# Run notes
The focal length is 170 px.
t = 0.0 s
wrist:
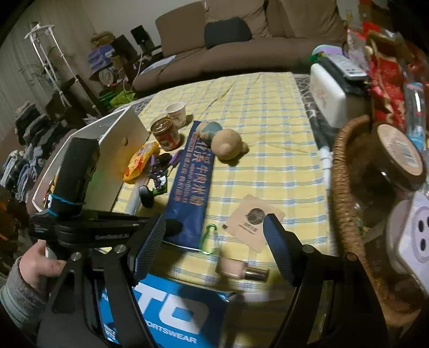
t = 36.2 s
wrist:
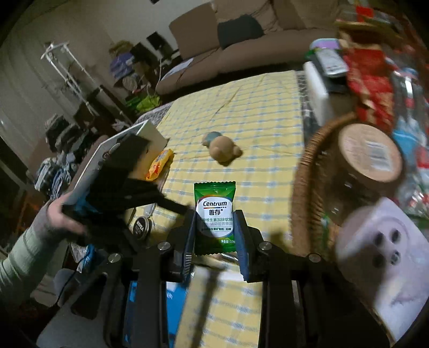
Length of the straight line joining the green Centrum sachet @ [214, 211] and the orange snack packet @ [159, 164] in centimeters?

about 32.4 cm

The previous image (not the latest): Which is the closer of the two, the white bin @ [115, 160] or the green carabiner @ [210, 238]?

the green carabiner

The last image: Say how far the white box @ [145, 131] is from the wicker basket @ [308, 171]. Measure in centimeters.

about 42.0 cm

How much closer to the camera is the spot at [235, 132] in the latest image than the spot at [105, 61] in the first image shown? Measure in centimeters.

92.7 cm

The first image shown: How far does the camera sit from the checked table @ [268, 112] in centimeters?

about 33.1 cm

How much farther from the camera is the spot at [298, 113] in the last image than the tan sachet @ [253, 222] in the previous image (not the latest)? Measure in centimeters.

11.9 cm

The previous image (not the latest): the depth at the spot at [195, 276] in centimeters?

about 18.2 cm

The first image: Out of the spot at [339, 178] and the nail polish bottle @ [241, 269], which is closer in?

the spot at [339, 178]

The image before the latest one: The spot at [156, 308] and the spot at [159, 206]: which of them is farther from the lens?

the spot at [159, 206]

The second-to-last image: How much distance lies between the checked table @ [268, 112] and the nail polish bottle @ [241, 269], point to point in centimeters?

about 30.7 cm

